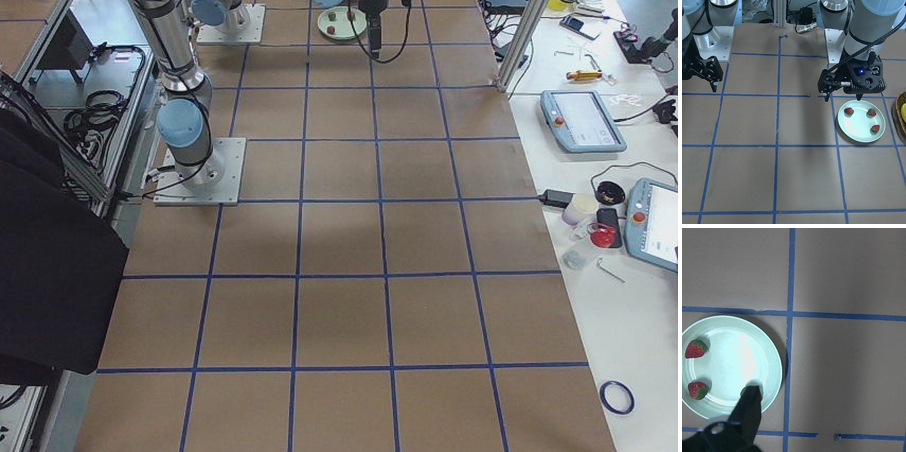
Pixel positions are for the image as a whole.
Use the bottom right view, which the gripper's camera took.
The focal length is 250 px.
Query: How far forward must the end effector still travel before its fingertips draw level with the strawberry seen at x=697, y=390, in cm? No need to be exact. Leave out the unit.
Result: 25
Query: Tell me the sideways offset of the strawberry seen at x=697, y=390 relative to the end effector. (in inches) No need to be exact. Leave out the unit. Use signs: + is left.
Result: +9
